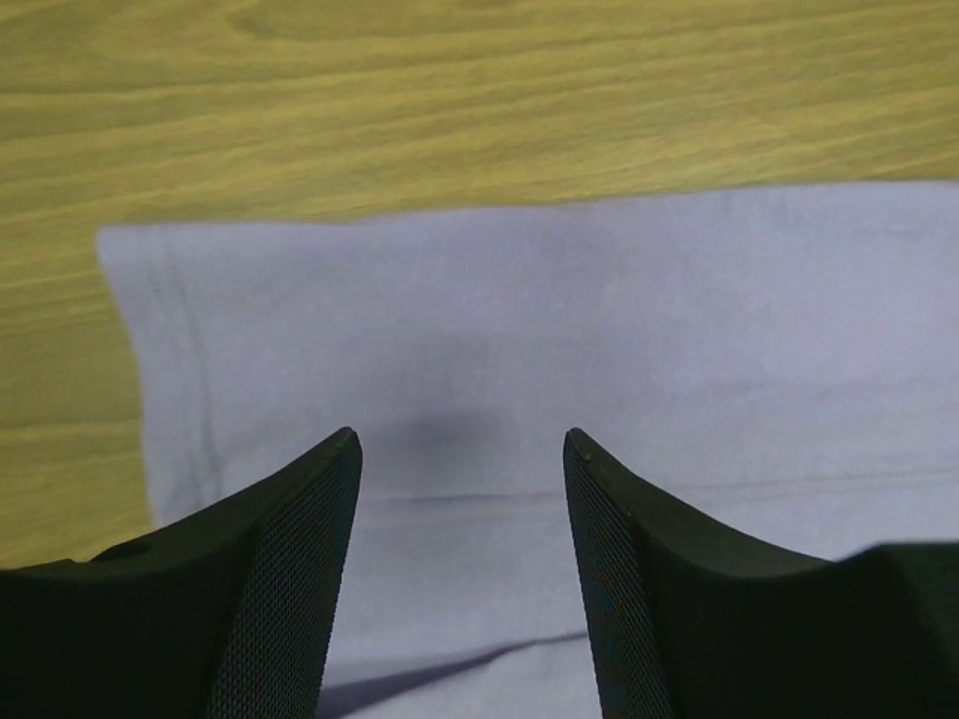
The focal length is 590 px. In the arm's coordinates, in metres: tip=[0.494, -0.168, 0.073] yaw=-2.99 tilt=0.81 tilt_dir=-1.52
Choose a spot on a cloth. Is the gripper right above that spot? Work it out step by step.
Cloth: at (754, 343)
Spot straight below the gripper: (451, 412)
Offset right in the picture ≈ 0.105 m
Offset up in the picture ≈ 0.021 m
Picture right, in the arm's axes = (cos(yaw), sin(yaw)) = (cos(-2.99), sin(-2.99)) = (-0.989, -0.151)
Picture up, in the arm's axes = (-sin(yaw), cos(yaw)) = (0.151, -0.989)
Move = offset right * picture right + offset up * picture up = 0.105 * (-0.989, -0.151) + 0.021 * (0.151, -0.989) = (-0.101, -0.037) m
Target = tip + move = (0.494, -0.168) + (-0.101, -0.037) = (0.393, -0.205) m
Distance to move = sqrt((-0.101)^2 + (-0.037)^2) = 0.108 m
Lined up (within 0.02 m)? 0.108 >= 0.02, so no
